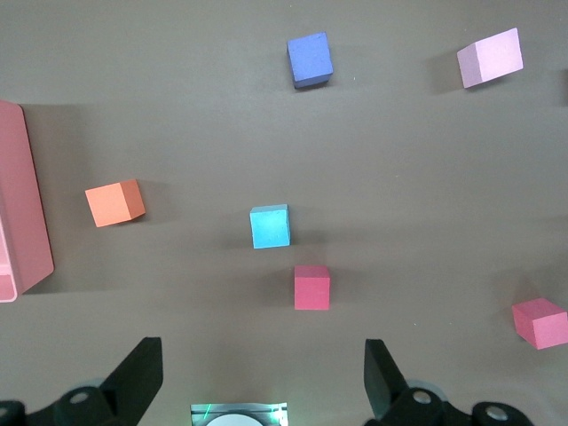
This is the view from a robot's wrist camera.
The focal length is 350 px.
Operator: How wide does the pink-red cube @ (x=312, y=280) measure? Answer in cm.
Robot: Roughly 5.7cm
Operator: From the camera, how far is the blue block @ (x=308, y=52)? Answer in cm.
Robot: Roughly 50.0cm
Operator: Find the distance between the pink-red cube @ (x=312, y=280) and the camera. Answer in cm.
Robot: Roughly 56.8cm
